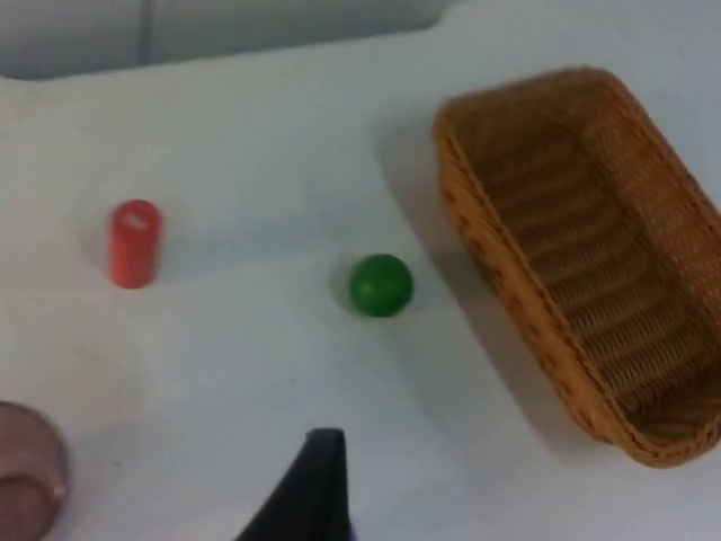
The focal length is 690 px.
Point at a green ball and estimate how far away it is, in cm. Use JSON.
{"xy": [381, 281], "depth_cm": 44.6}
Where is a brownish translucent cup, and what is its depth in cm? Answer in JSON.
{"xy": [34, 457], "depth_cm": 36.3}
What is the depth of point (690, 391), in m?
0.495
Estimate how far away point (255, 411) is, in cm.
40.9
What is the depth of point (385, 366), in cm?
44.7
